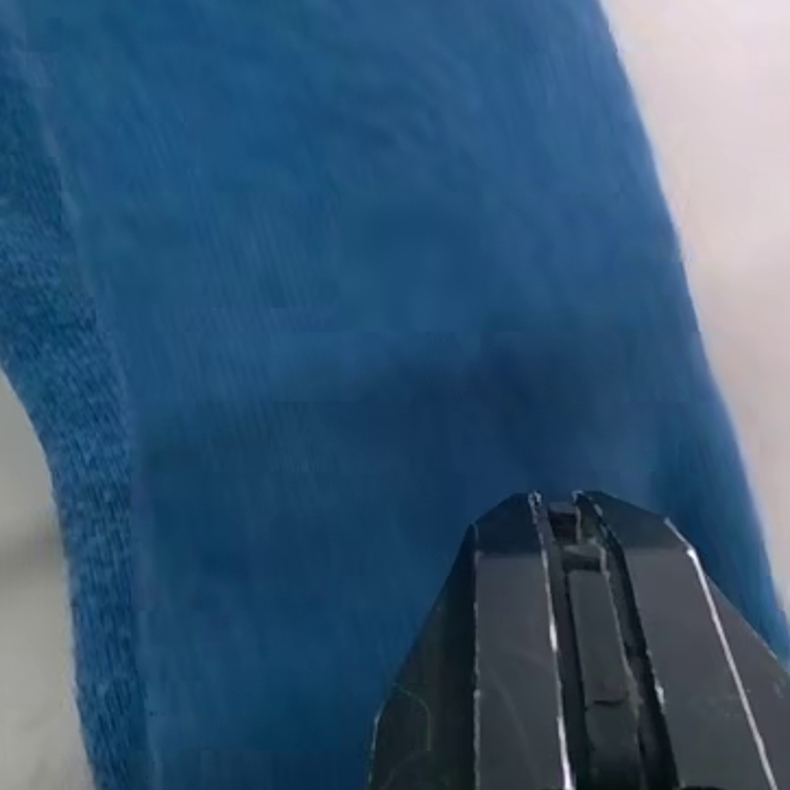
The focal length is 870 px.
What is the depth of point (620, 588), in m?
0.070
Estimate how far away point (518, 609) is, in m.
0.067
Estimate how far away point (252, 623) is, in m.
0.096
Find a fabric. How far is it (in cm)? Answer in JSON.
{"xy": [332, 284], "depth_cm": 10.4}
